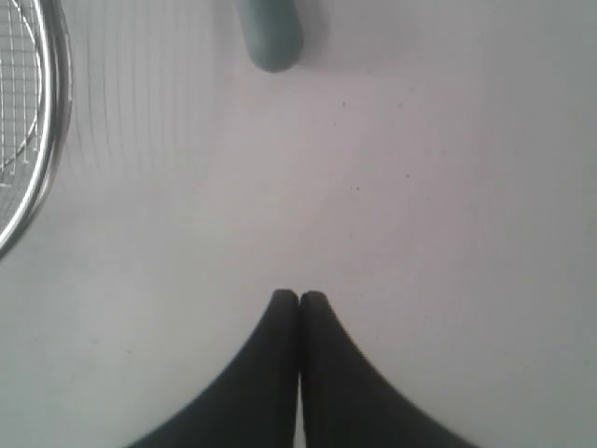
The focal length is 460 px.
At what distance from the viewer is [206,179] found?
0.222m

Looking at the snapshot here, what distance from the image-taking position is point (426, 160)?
206 mm

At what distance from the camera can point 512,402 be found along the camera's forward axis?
0.223 m

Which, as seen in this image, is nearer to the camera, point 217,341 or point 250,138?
point 250,138

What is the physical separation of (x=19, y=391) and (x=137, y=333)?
0.276ft

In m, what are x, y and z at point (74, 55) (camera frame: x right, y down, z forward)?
(-0.105, -0.070, 0.219)

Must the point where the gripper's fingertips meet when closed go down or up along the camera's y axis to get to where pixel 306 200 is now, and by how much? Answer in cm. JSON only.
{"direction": "up", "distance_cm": 3.6}

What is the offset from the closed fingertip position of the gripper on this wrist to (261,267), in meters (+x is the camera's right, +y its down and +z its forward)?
(-0.019, -0.003, 0.107)

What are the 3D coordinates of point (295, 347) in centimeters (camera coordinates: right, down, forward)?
(0.0, 2.9, 9.4)

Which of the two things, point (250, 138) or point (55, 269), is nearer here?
point (250, 138)

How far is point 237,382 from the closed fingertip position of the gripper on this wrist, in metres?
0.044

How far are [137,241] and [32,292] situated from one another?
6.9cm

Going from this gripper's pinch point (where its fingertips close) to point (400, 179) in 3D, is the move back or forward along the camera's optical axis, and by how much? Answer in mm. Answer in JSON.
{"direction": "forward", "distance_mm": 89}

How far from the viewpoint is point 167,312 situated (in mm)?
239

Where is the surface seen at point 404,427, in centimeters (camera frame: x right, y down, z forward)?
(1.4, 3.0, 6.1)

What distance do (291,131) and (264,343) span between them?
13.6cm

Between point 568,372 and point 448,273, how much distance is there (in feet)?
0.241

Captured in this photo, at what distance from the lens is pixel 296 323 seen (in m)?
0.098

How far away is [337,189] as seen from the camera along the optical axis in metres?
0.214

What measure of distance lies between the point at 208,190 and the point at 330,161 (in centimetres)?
6.1

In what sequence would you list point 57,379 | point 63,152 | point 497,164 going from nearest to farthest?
point 497,164
point 63,152
point 57,379

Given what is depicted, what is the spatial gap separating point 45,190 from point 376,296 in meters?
0.148

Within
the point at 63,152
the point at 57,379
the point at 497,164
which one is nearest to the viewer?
the point at 497,164

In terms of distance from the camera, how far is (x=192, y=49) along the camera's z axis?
0.211 meters

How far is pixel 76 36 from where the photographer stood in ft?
0.712

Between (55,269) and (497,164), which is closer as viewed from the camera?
(497,164)

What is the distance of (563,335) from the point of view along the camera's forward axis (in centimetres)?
21.4
